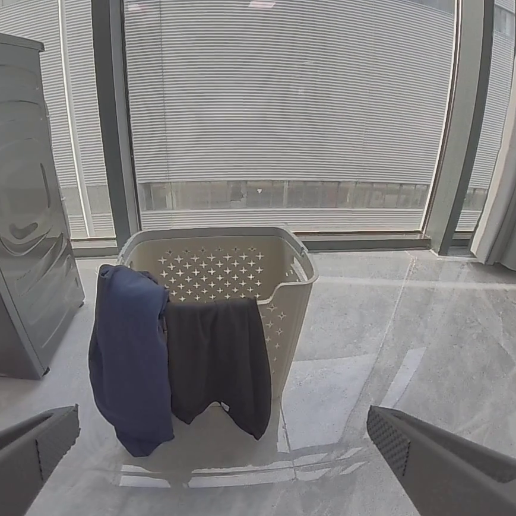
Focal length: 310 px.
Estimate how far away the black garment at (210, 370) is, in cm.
56.7
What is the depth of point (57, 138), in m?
1.15
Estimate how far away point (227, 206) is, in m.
1.36
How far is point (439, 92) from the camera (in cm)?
111.4
